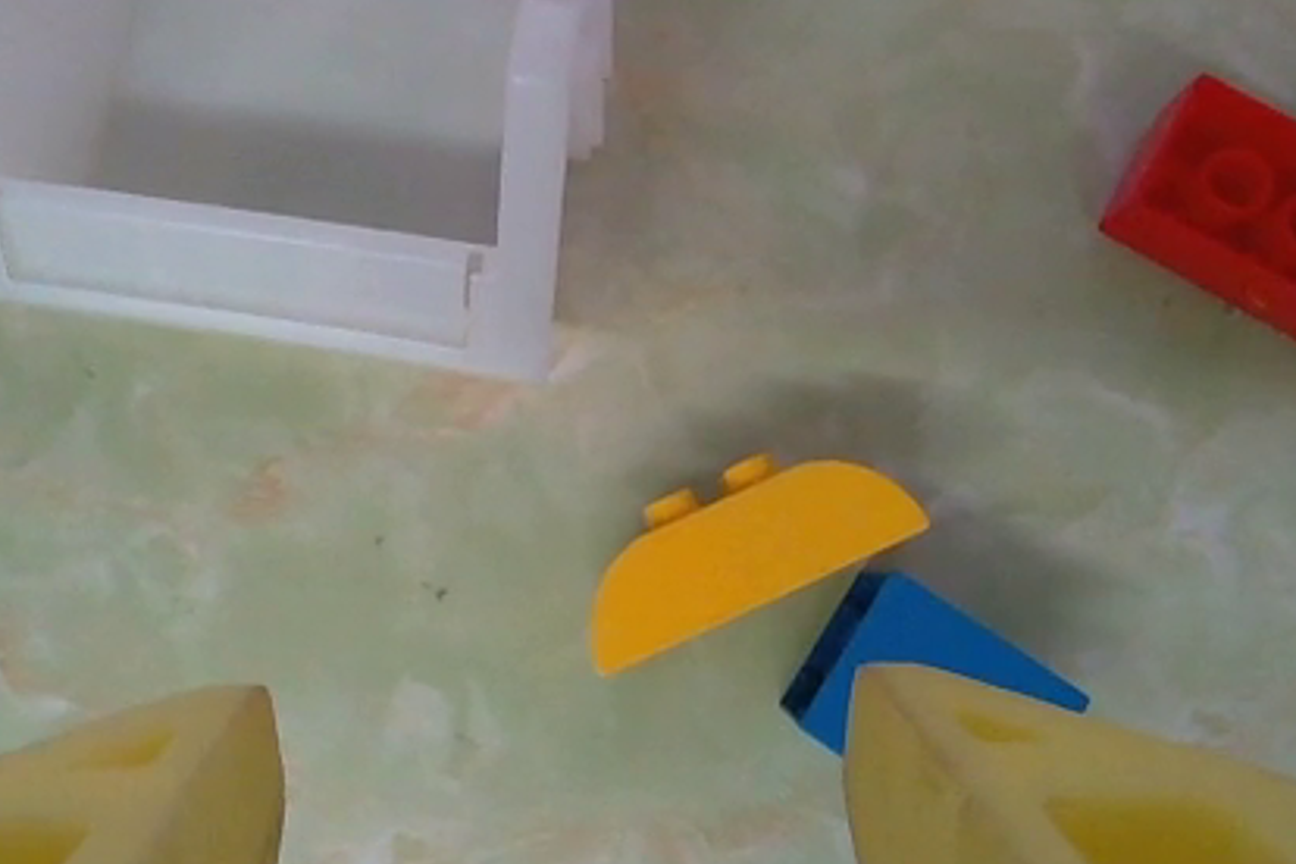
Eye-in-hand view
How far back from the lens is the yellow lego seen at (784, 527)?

8.5 inches.

